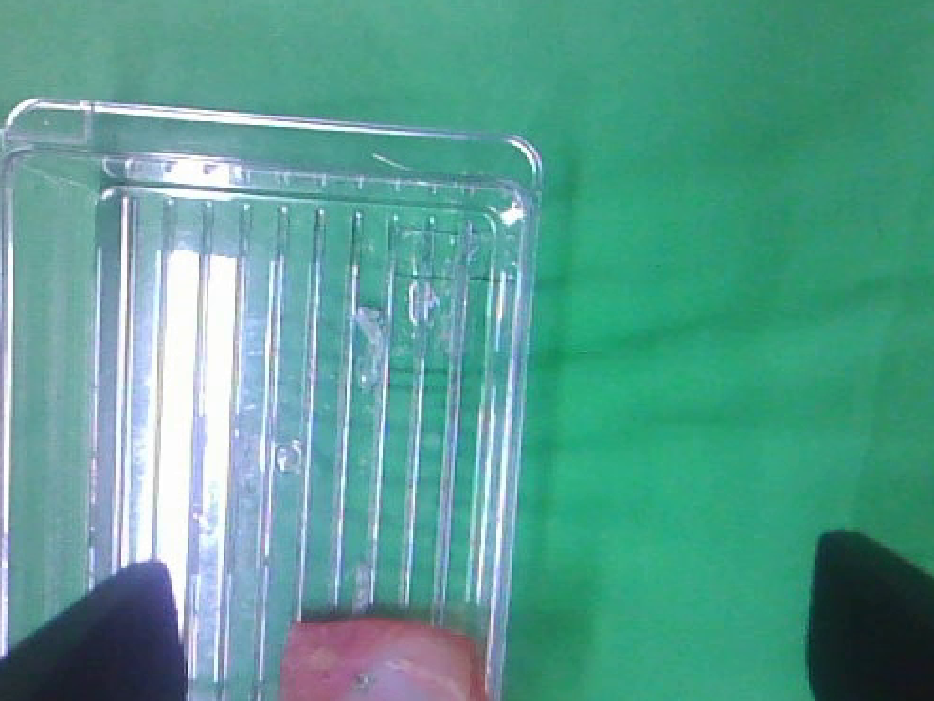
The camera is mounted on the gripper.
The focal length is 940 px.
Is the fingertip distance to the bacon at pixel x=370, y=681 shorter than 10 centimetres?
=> No.
